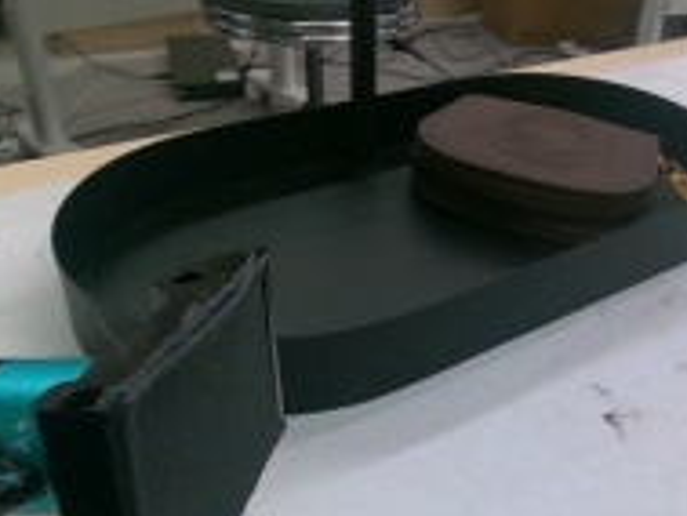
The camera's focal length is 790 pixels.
Which sits in front relative to the camera, the surface at 597,114 or the surface at 245,103?
Measured from the camera, the closer of the surface at 597,114 and the surface at 245,103 is the surface at 597,114.
How far away does the surface at 612,41 sit from the point where this was shot?
Along the camera's viewing axis, the surface at 612,41 is 275.8 centimeters out.
What distance is the surface at 681,477 from the camera at?
Measured from the camera, the surface at 681,477 is 21.2 centimeters away.
Can you tell how far the surface at 339,143 is from the camera?
In this image, the depth of the surface at 339,143 is roughly 37.9 centimeters.
Estimate, in the real 3D scene, the distance from the surface at 45,296 to the surface at 339,143.
The real-world distance between the surface at 45,296 and the surface at 339,143 is approximately 14.4 centimeters.
The surface at 45,296 is how far from the camera?
The surface at 45,296 sits 30.4 centimeters from the camera.
What is the distance between the camera and the surface at 107,45?
The estimated depth of the surface at 107,45 from the camera is 241.8 centimeters.
